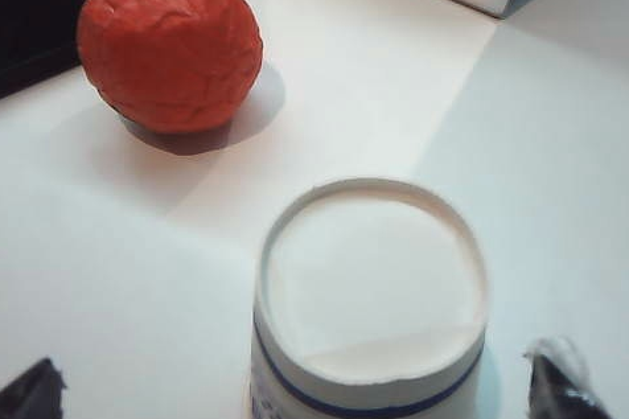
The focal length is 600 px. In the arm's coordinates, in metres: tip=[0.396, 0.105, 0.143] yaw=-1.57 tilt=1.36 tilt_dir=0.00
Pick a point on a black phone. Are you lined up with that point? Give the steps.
Black phone: at (0, 5)
Where the gripper would land if it went straight down: below the image
Gap right in the image: about -0.181 m
Gap up in the image: about 0.228 m
Image right, in the arm's axes = (cos(yaw), sin(yaw)) = (cos(-1.57), sin(-1.57)) = (0.001, -1.000)
Image up, in the arm's axes = (-sin(yaw), cos(yaw)) = (1.000, 0.001)
Move = gap right * image right + gap up * image up = -0.181 * (0.001, -1.000) + 0.228 * (1.000, 0.001) = (0.228, 0.181) m
Goal = tip + move = (0.396, 0.105) + (0.228, 0.181) = (0.624, 0.286) m
Distance to move = sqrt(0.228^2 + 0.181^2) = 0.291 m
Lined up (within 0.02 m)? 0.291 >= 0.02, so no
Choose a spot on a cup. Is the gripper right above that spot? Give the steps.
Cup: at (370, 294)
Where the gripper would land if it went straight down: below the image
Gap right in the image: about 0.013 m
Gap up in the image: about 0.027 m
Image right, in the arm's axes = (cos(yaw), sin(yaw)) = (cos(-1.57), sin(-1.57)) = (0.001, -1.000)
Image up, in the arm's axes = (-sin(yaw), cos(yaw)) = (1.000, 0.001)
Move = gap right * image right + gap up * image up = 0.013 * (0.001, -1.000) + 0.027 * (1.000, 0.001) = (0.027, -0.013) m
Goal = tip + move = (0.396, 0.105) + (0.027, -0.013) = (0.423, 0.092) m
Distance to move = sqrt(0.027^2 + (-0.013)^2) = 0.030 m
Lined up (within 0.02 m)? 0.030 >= 0.02, so no
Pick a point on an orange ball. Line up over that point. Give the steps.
Orange ball: at (168, 40)
Where the gripper would land if it went straight down: below the image
Gap right in the image: about -0.064 m
Gap up in the image: about 0.143 m
Image right, in the arm's axes = (cos(yaw), sin(yaw)) = (cos(-1.57), sin(-1.57)) = (0.001, -1.000)
Image up, in the arm's axes = (-sin(yaw), cos(yaw)) = (1.000, 0.001)
Move = gap right * image right + gap up * image up = -0.064 * (0.001, -1.000) + 0.143 * (1.000, 0.001) = (0.143, 0.064) m
Goal = tip + move = (0.396, 0.105) + (0.143, 0.064) = (0.539, 0.169) m
Distance to move = sqrt(0.143^2 + 0.064^2) = 0.157 m
Lined up before moving (within 0.02 m)? 0.157 >= 0.02, so no
